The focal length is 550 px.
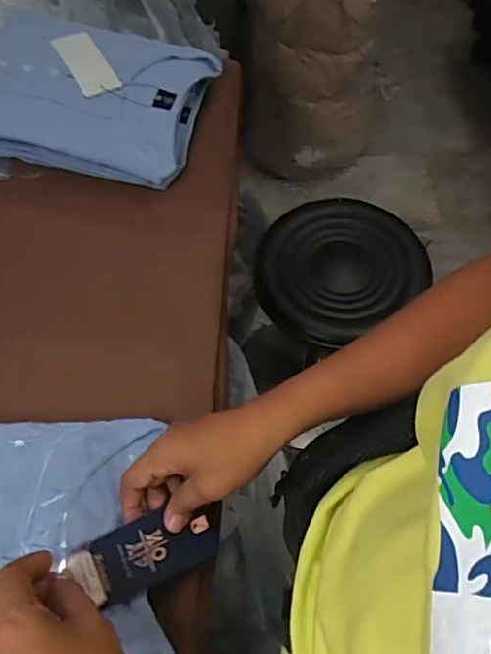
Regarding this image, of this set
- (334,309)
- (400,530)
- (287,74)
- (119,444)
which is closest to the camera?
(400,530)

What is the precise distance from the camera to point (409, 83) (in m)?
1.910

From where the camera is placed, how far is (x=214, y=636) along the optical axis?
563mm

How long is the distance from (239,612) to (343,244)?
2.205 feet

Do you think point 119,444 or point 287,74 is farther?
point 287,74

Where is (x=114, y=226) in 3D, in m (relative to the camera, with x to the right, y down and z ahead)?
(-0.145, -0.110, 0.607)

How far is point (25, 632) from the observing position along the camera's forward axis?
26.3 centimetres

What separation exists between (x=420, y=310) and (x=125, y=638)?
0.304 metres

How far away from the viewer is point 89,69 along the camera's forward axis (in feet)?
2.116

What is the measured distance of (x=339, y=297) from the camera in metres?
0.994

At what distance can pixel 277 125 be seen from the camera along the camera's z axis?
4.995ft

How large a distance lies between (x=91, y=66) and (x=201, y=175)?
18.6cm

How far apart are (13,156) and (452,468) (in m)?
0.600

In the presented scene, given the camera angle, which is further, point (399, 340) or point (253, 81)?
point (253, 81)

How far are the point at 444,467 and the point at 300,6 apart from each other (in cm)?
130.4

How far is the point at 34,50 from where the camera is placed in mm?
659

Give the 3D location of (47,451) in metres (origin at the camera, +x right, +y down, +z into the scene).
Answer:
(-0.159, 0.100, 0.441)

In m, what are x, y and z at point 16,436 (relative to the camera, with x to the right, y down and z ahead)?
(-0.186, 0.089, 0.447)

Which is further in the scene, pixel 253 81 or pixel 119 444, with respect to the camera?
pixel 253 81

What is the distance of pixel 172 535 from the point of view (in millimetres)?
404

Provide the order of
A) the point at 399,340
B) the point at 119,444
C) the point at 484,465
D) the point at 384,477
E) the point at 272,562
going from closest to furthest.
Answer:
1. the point at 484,465
2. the point at 384,477
3. the point at 399,340
4. the point at 119,444
5. the point at 272,562

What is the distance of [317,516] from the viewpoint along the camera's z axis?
342 mm

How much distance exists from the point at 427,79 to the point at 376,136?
0.251 meters
